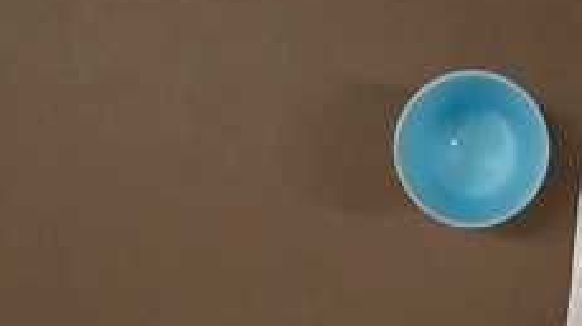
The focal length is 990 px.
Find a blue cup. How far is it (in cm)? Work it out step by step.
Position in the image: (473, 148)
Edges: (392, 148), (550, 148)
Size in pixels = 550 - 392 = 158 px
Actual size ≈ 8.3 cm
Depth = focal length * actual size / size in pixels = 990 * 8.3 / 158 = 52.0 cm
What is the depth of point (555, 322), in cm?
58.0
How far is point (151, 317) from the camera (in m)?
0.588
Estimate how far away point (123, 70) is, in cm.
57.1
